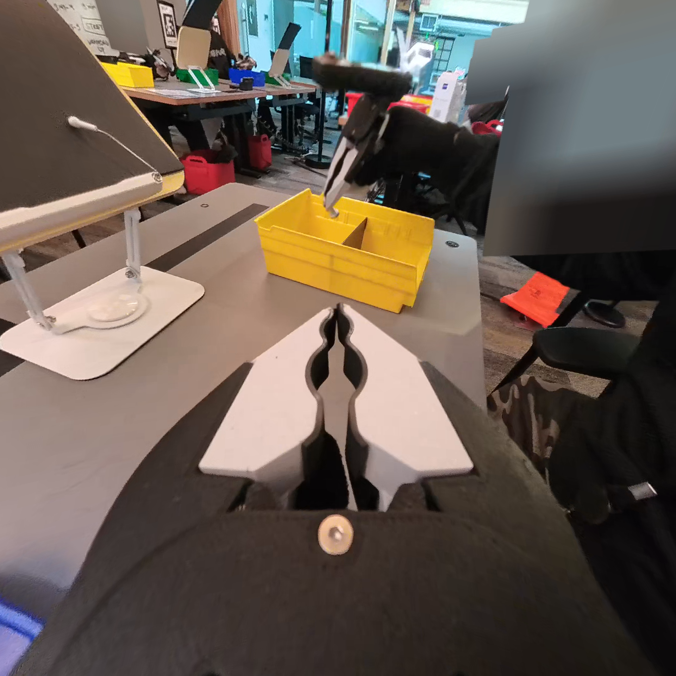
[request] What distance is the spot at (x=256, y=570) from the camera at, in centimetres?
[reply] Approximately 4.5 centimetres.
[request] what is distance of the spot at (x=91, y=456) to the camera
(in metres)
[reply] Close to 0.286 metres.
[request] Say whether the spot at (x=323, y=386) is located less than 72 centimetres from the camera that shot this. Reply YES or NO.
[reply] YES
